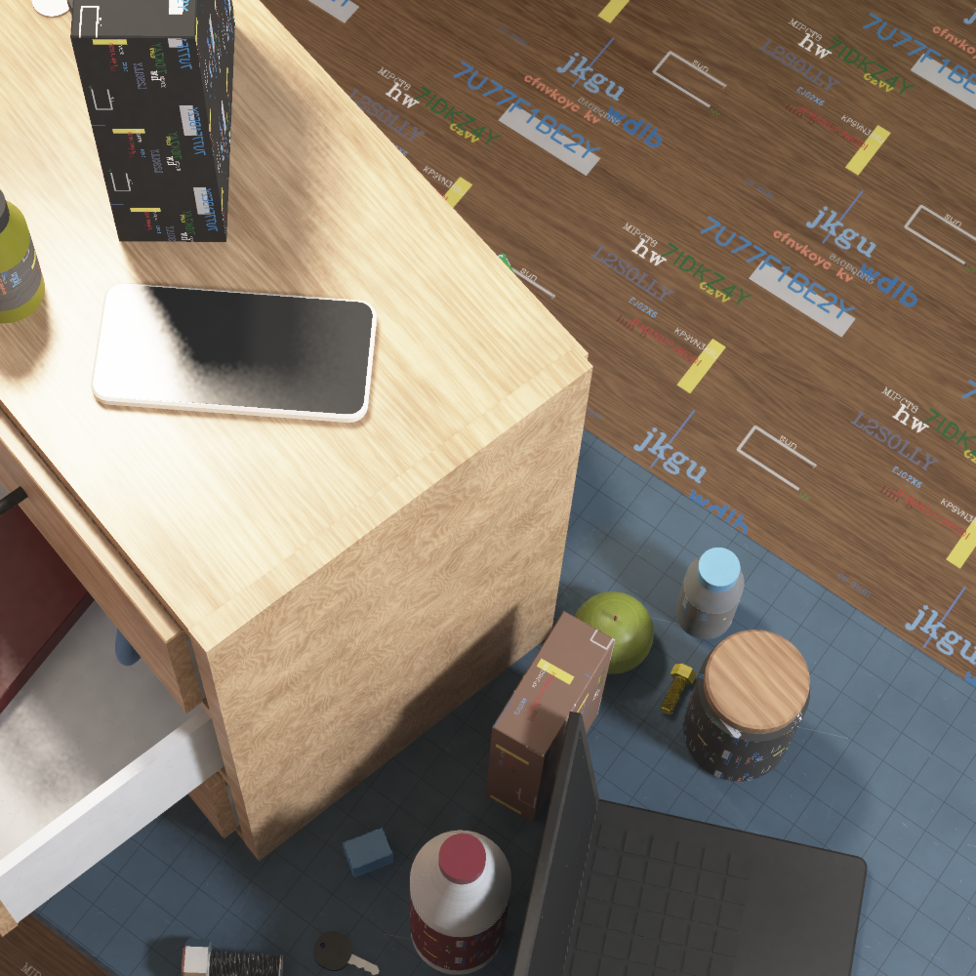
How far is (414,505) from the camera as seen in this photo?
128.7cm

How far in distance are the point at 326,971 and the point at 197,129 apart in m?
0.663

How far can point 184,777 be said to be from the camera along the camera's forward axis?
58.02 inches

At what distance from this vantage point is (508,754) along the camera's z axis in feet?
5.107

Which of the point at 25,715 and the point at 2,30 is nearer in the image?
the point at 2,30

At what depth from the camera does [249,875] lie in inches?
64.82

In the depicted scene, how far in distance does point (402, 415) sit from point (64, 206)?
0.240 metres

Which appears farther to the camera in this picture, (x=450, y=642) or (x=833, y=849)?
(x=833, y=849)

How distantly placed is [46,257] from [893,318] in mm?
1642

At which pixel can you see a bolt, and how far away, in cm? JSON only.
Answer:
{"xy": [226, 962], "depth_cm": 159.9}

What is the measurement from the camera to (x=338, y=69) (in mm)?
2913

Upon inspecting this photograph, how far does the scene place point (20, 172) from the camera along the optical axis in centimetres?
135.6

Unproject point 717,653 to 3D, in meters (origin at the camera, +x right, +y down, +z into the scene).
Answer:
(0.159, 0.115, 1.593)

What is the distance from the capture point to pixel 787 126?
289.8cm

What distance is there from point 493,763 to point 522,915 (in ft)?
0.408

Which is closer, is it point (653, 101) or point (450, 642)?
point (450, 642)

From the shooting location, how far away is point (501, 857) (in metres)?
1.506

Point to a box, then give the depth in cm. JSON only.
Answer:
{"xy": [160, 111], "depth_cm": 121.3}

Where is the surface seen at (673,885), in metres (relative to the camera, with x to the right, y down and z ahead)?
(0.133, 0.284, 1.639)
